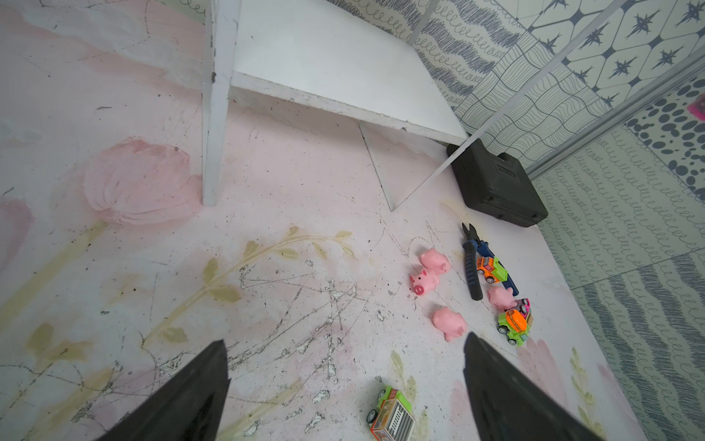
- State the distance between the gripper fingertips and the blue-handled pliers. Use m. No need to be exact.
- ~0.44 meters
